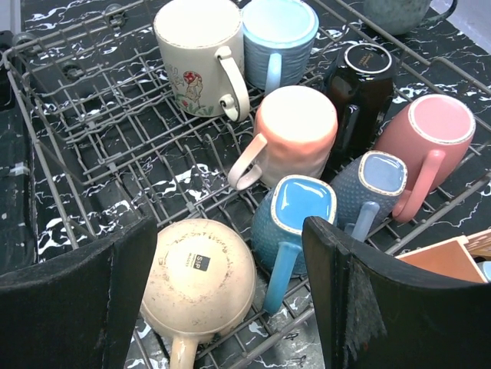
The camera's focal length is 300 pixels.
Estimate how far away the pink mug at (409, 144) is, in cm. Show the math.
True size ≈ 7.3 cm
Opposite edges: (387, 126), (446, 176)
Apparent size = √((446 − 387)² + (176 − 126)²) = 77 px
Distance from the camera = focal length × true size / apparent size = 300 × 7.3 / 77 = 28.4 cm
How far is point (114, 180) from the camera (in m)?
0.381
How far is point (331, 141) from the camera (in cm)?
29.6
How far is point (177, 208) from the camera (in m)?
0.361
